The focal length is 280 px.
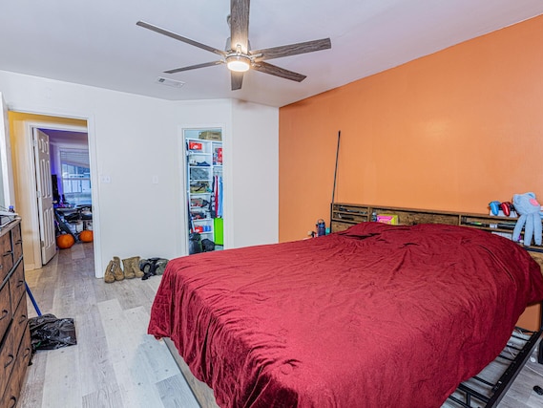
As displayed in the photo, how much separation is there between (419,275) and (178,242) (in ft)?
11.4

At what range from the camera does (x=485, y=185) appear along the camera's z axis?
2201 mm

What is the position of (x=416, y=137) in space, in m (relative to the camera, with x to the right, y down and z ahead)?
(1.41, -0.65, 2.66)

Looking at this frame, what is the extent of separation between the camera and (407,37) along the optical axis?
2232mm

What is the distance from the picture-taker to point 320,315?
3.73 ft

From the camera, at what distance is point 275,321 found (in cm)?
110

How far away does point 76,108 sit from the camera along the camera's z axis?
344 centimetres

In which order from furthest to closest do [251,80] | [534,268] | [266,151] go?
[266,151], [251,80], [534,268]

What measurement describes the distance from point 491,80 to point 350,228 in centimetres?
164

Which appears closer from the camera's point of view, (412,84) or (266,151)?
(412,84)

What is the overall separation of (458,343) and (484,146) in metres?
1.76

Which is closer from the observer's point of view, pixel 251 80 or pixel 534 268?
pixel 534 268

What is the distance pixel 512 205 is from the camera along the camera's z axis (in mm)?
1981

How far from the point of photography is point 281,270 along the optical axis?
1708 mm

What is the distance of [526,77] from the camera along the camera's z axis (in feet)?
6.50

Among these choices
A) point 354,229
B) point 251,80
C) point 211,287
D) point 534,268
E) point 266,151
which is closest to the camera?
point 211,287

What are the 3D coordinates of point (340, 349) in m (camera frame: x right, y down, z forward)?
(0.23, 0.48, 0.91)

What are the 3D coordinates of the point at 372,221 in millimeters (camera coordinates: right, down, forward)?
(1063, 181, 2888)

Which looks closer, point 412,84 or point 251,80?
point 412,84

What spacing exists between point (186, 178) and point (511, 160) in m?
3.77

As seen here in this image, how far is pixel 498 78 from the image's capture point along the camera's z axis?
6.94 feet

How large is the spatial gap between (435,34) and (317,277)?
214 centimetres

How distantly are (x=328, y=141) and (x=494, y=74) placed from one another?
5.89 ft
